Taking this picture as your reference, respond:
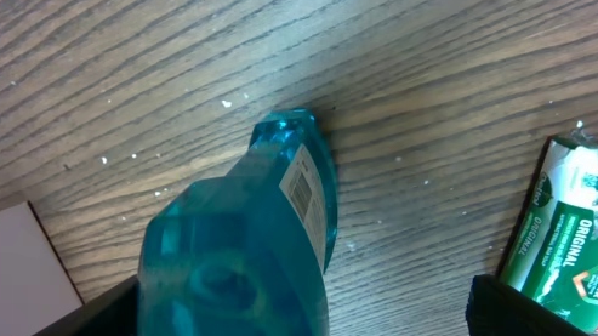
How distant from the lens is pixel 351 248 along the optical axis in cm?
21.4

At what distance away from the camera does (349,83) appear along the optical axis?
188 millimetres

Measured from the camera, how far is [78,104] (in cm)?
20.6

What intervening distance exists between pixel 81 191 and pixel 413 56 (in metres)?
0.190

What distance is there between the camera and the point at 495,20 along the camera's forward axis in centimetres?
17.2

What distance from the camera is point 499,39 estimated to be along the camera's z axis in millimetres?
174

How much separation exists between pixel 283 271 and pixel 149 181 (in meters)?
0.157

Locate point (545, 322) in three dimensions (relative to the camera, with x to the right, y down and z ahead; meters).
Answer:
(0.043, 0.027, 0.067)

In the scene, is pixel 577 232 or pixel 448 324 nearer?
pixel 577 232

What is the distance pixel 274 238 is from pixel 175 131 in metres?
0.141

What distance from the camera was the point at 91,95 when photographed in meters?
0.204

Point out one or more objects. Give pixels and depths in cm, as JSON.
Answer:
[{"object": "soap pack", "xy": [597, 240], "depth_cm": 16.9}, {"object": "bottle", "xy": [245, 252], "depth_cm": 7.3}]

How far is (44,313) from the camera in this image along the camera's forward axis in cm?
21.3

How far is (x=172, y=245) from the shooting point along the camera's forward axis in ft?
0.247

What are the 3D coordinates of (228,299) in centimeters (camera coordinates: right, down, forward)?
(-1.2, 2.3, 7.0)

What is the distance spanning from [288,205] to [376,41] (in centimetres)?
11.7

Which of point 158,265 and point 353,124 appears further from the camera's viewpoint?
point 353,124

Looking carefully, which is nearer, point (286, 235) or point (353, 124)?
point (286, 235)
